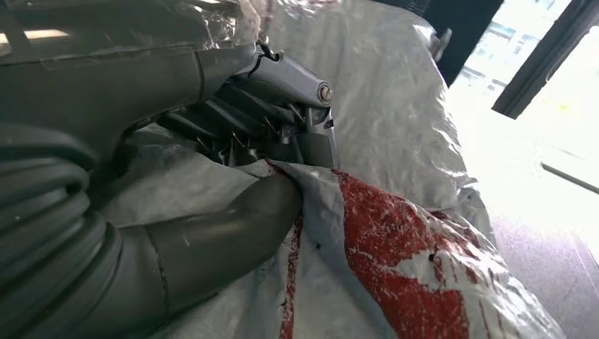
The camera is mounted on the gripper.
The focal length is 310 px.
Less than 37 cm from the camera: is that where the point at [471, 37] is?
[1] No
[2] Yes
[2] Yes
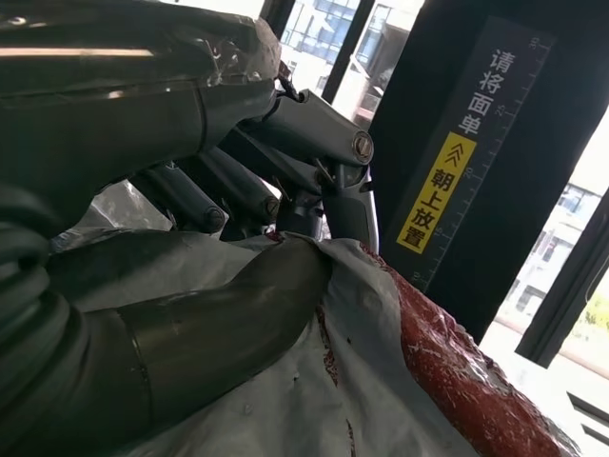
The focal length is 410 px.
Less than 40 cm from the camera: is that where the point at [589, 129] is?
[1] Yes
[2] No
[1] Yes
